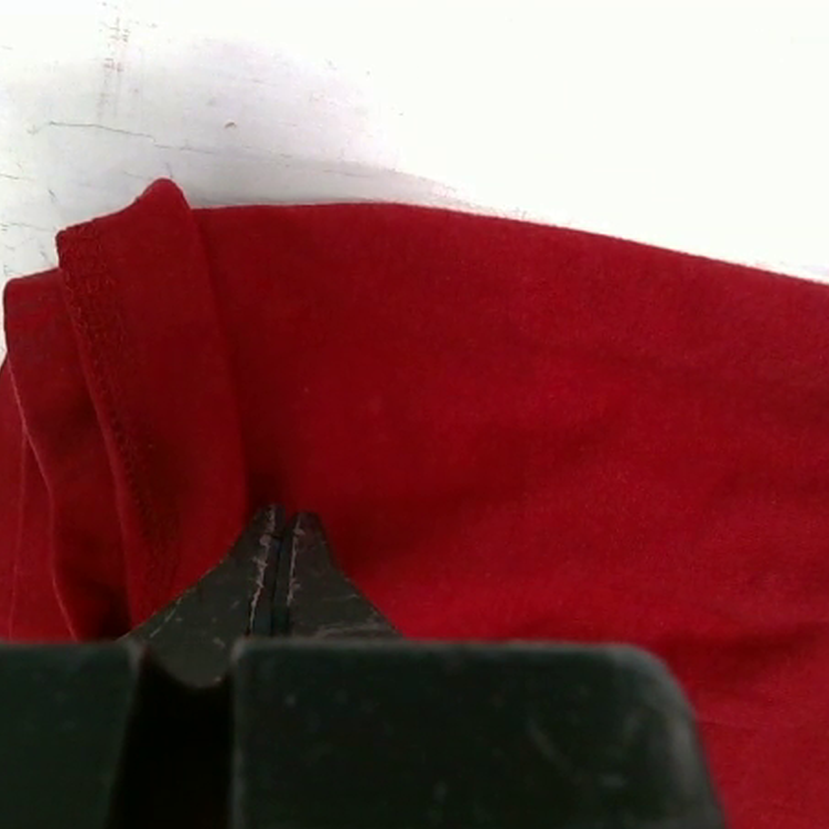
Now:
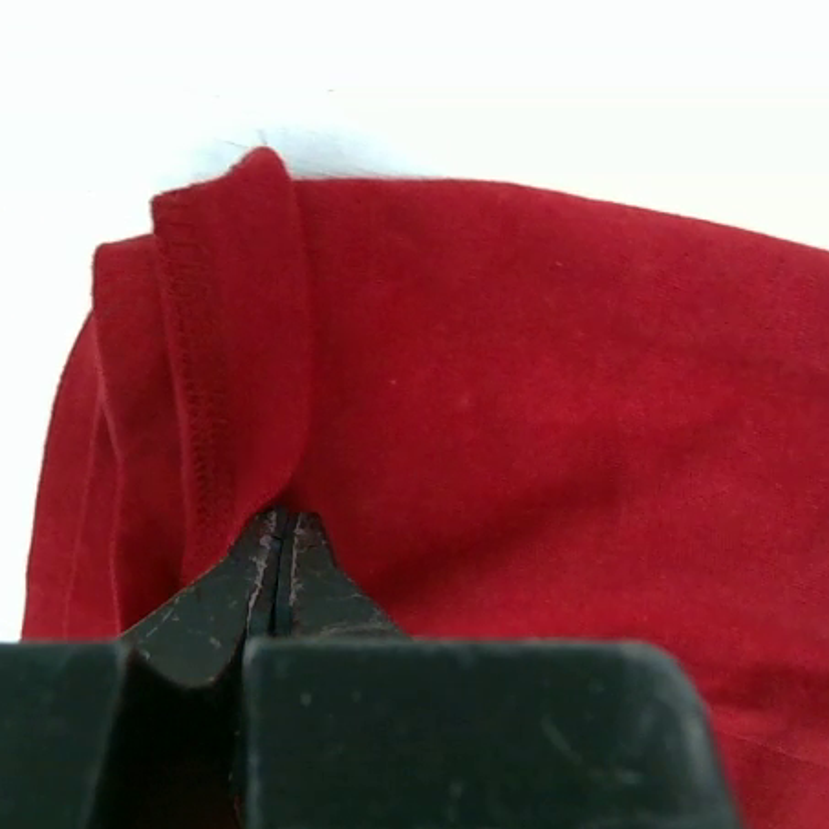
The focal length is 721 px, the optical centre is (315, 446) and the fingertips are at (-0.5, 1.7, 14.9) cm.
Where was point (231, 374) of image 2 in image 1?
[151, 398]
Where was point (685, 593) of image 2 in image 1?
[593, 576]
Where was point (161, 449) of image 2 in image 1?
[90, 475]
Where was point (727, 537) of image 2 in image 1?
[626, 521]
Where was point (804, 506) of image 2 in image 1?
[692, 488]
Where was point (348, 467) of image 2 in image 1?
[269, 473]
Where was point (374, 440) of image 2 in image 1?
[285, 452]
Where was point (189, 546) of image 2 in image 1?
[134, 567]
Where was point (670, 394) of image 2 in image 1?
[563, 392]
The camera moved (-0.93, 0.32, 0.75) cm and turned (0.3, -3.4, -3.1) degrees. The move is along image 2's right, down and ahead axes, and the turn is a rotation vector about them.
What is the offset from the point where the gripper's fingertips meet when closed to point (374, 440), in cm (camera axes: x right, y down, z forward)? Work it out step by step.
Same point in image 1: (285, 452)
Lens distortion: small
Without the rotation = (285, 452) rotated by (-0.3, 3.4, 3.1) degrees = (327, 455)
Parallax in x = 327 - 374 = -47 px
Pixels from centre = 327 - 315 = 12 px
Depth = (focal length * move right - pixels from centre * move ahead) / parallax = (721 * (-0.93) - 12 * 0.75) / (-47) = (-670.53 - 9) / (-47) = -679.53 / (-47) = 14.5 cm
Right of the camera = (x - centre x) * depth / focal length = (374 - 315) * 14.5 / 721 = 1.2 cm
Down from the camera = (y - centre y) * depth / focal length = (440 - 446) * 14.5 / 721 = -0.1 cm
From the fingertips = (right, down, depth) - fingertips = (1.2, -0.1, 14.5) - (-0.5, 1.7, 14.9) = (1.7, -1.8, -0.4) cm
Between the fingers? maybe
